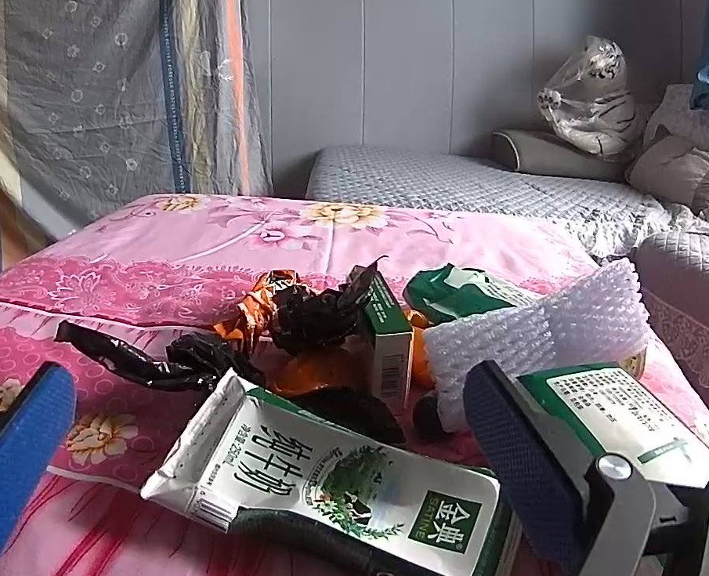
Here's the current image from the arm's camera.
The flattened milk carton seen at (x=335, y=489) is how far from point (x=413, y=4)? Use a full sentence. The straight-line distance between point (x=413, y=4) and the flattened milk carton seen at (x=335, y=489) is 80.7 in.
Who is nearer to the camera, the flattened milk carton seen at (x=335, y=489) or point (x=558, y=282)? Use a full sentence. Weighing the flattened milk carton seen at (x=335, y=489) against point (x=558, y=282) for camera distance, the nearer is the flattened milk carton seen at (x=335, y=489).
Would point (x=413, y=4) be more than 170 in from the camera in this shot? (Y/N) N.
